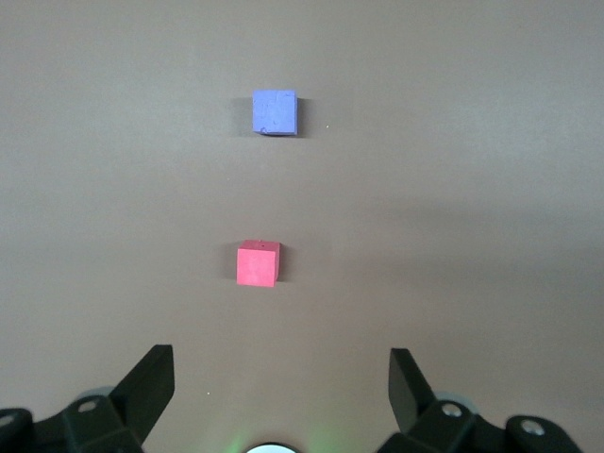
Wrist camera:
In a Cartesian frame with y pointing up over the image, would subtracting the y of the red-pink cube near <258, 263> from the y of the purple cube near <275, 112> give a negative or positive number?
Answer:
positive
To get the red-pink cube near <258, 263> farther from the gripper, should someone slide it left or right in the camera image?
Answer:
left
